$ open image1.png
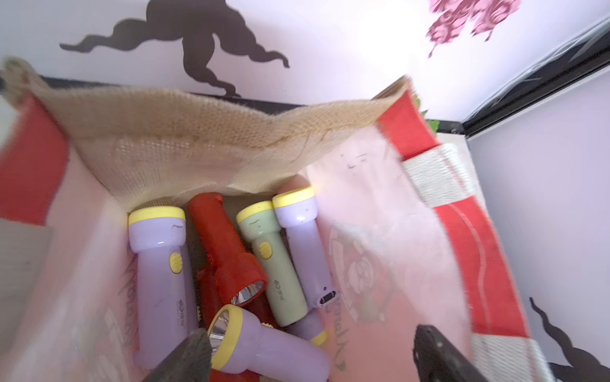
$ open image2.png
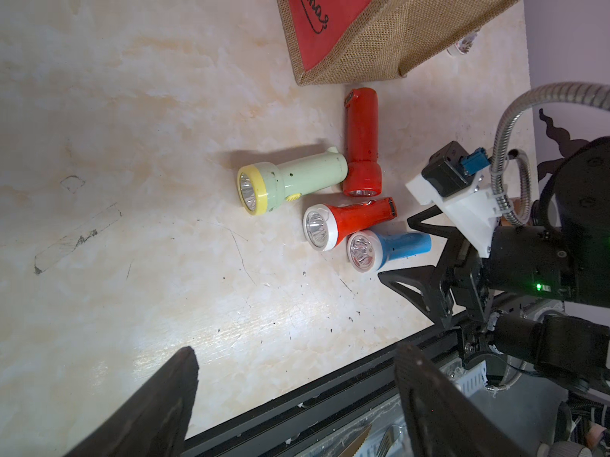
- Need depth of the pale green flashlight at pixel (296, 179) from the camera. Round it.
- 25 cm
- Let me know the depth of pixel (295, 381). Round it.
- 29 cm
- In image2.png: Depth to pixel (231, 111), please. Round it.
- 25 cm
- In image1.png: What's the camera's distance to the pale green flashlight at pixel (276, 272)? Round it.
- 26 cm
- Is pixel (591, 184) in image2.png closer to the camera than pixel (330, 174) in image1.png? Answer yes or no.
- yes
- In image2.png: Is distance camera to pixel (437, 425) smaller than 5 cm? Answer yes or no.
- no
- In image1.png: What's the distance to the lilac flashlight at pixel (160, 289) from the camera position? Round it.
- 22 cm
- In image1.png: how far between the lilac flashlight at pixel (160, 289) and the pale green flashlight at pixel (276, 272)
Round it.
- 10 cm
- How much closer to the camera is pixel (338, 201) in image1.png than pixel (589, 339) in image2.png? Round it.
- 9 cm
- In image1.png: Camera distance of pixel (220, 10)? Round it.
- 29 cm
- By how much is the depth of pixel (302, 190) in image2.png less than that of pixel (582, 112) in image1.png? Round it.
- 24 cm
